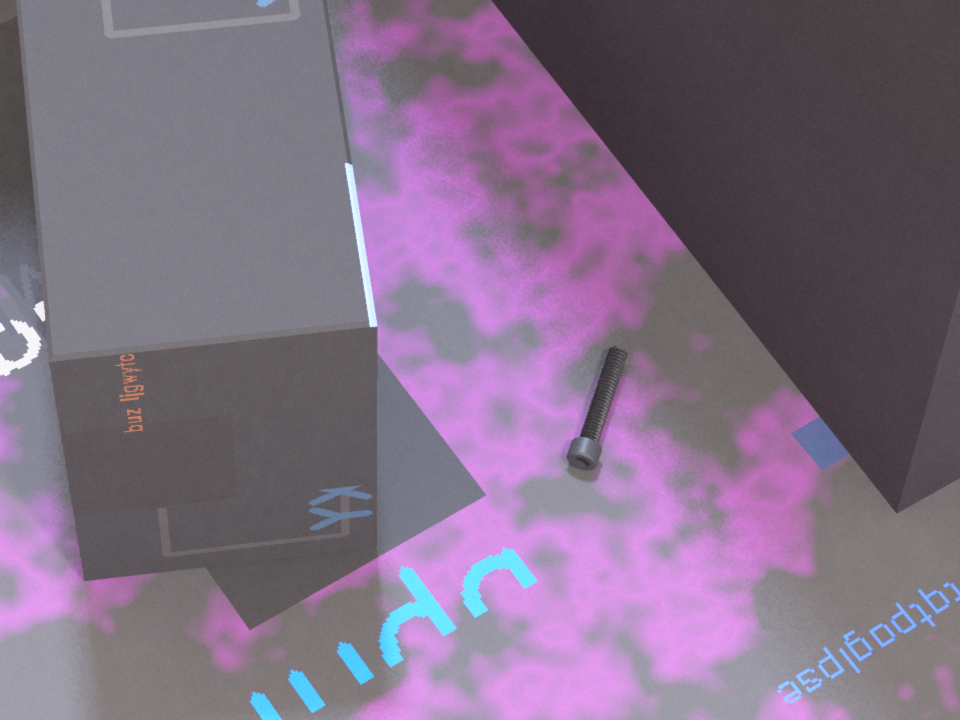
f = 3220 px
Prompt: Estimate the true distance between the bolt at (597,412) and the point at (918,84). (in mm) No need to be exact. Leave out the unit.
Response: 119

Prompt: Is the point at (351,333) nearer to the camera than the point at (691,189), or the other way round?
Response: point at (351,333)

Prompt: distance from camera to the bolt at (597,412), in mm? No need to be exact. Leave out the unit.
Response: 627

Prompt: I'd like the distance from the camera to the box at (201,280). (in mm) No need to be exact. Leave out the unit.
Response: 551

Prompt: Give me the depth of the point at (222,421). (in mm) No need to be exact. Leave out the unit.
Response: 567

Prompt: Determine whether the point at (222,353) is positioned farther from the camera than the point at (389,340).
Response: no

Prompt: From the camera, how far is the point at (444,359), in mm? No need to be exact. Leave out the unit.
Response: 638

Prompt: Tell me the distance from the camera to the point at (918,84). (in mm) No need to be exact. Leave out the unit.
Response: 535

